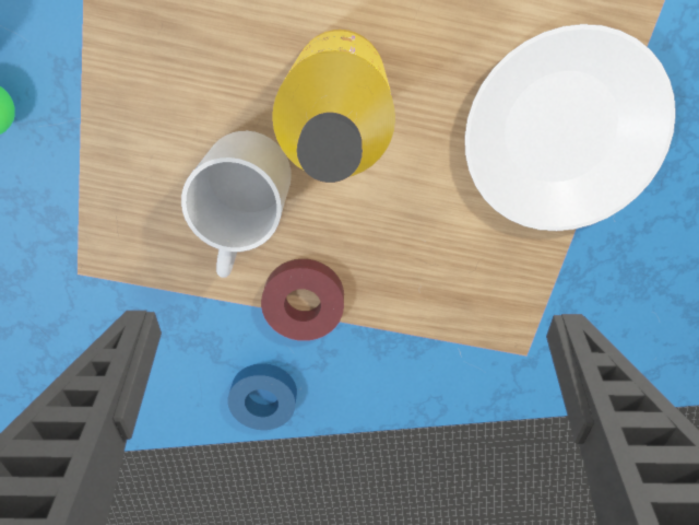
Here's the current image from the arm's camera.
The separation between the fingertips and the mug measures 42 cm.
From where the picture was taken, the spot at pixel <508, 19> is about 46 cm away.
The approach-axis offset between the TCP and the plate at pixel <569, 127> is 36 cm.
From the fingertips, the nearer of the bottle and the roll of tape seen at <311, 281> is the bottle.
